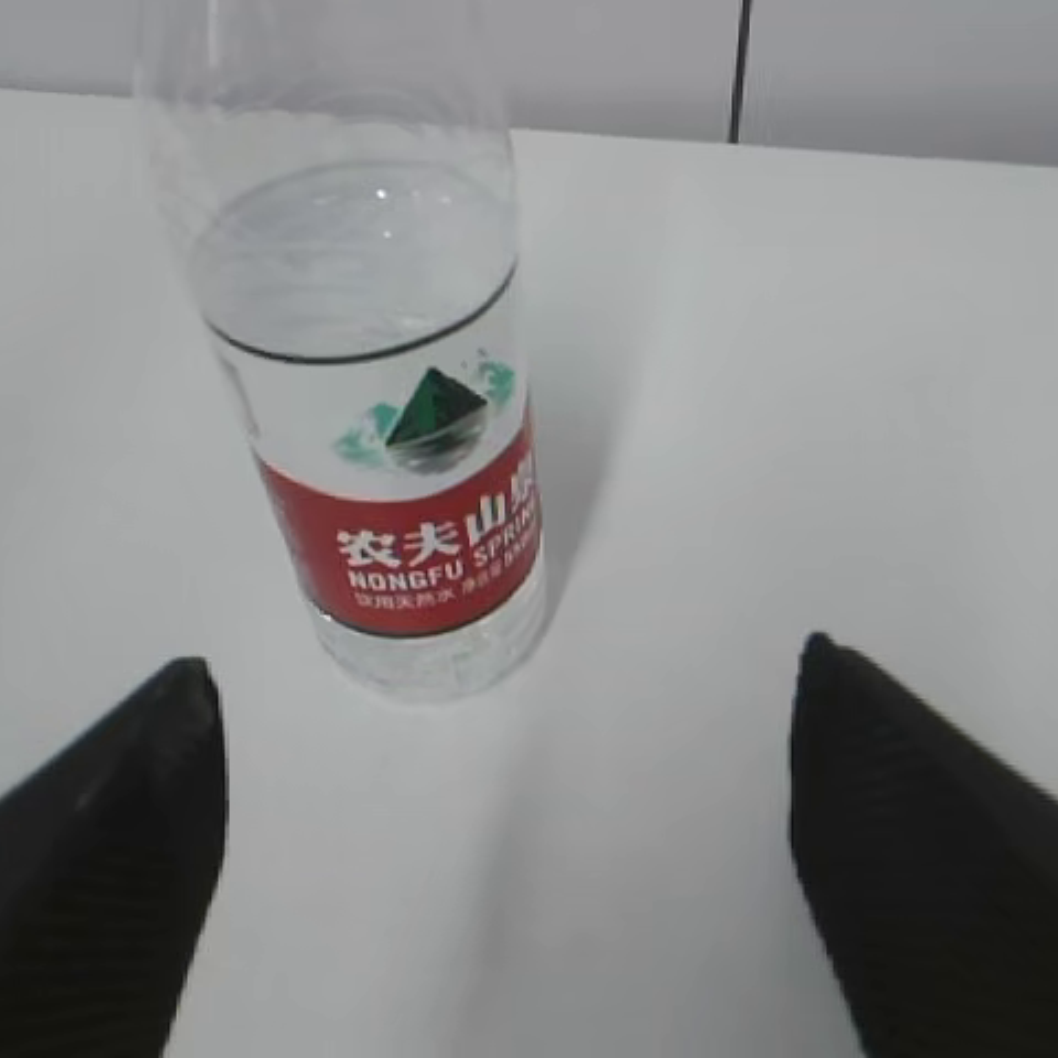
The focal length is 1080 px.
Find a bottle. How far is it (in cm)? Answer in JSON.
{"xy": [373, 351], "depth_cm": 18.4}
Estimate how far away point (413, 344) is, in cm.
18.7
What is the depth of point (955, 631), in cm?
28.4
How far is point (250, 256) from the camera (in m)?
0.167
